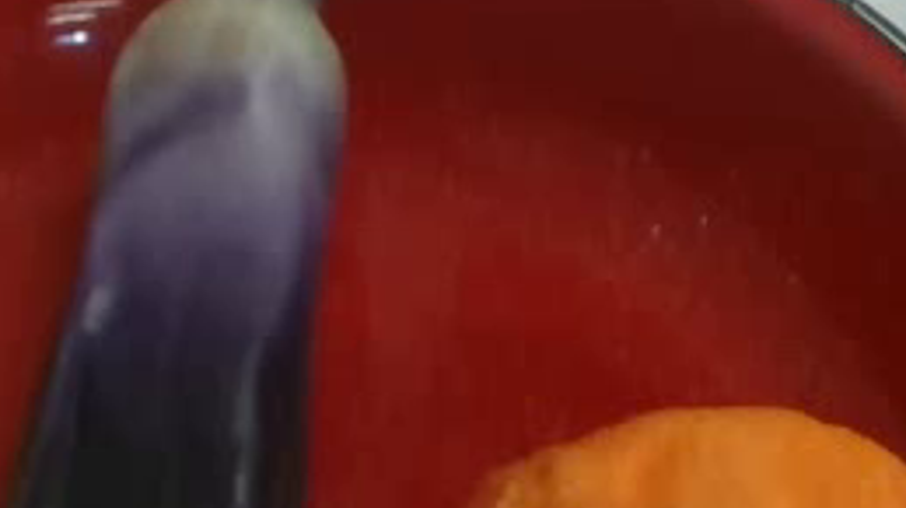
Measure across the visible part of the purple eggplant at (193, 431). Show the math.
Real size ~ 3.1 cm
Edge pixels: (39, 404), (301, 451)
Size in the image = sqrt((301 - 39)**2 + (451 - 404)**2) = 266 px
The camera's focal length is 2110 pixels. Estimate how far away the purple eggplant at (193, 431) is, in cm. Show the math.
Distance = focal length * real size / size in the image = 2110 * 3.1 / 266 = 24.6 cm
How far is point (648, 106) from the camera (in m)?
0.268
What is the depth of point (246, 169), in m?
0.251
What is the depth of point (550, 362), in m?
0.270
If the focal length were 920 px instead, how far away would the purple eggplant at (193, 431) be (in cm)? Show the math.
Distance = focal length * real size / size in the image = 920 * 3.1 / 266 = 10.7 cm
